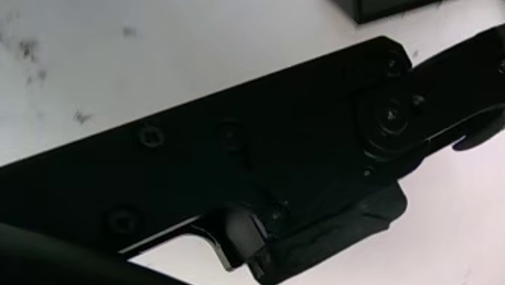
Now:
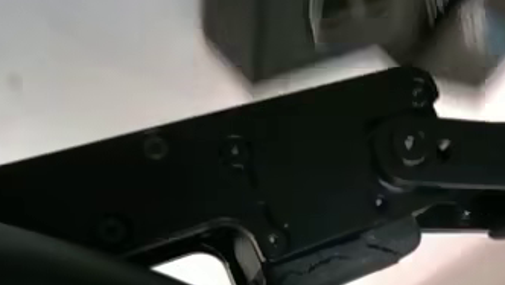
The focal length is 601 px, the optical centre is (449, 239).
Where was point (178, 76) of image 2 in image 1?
[286, 20]
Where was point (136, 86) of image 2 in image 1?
[243, 30]
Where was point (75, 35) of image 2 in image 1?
out of view
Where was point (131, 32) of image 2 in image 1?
out of view
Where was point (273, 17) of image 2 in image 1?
out of view
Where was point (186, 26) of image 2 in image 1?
out of view
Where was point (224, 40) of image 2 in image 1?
out of view
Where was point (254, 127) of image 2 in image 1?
on the gripper
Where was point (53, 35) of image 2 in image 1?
out of view
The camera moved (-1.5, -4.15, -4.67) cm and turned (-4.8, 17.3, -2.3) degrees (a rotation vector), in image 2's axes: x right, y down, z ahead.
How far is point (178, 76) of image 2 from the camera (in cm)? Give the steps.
Same point in image 1: (286, 20)
Lens distortion: small
Corrected for the turn = (286, 20) rotated by (4.8, -17.3, 2.3) degrees = (67, -88)
Parallax in y = -88 - 76 = -164 px
Pixels from centre = -88 - 239 = -327 px
Depth = (focal length * move down - pixels from centre * move ahead) / parallax = (601 * (-4.15) - (-327) * (-4.67)) / (-164) = (-2494.15 - 1527.09) / (-164) = -4021.24 / (-164) = 24.5 cm
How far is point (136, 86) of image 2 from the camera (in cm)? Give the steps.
Same point in image 1: (243, 30)
Lens distortion: small
Corrected for the turn = (243, 30) rotated by (4.8, -17.3, 2.3) degrees = (7, -85)
Parallax in y = -85 - 86 = -171 px
Pixels from centre = -85 - 239 = -324 px
Depth = (focal length * move down - pixels from centre * move ahead) / parallax = (601 * (-4.15) - (-324) * (-4.67)) / (-171) = (-2494.15 - 1513.08) / (-171) = -4007.23 / (-171) = 23.4 cm
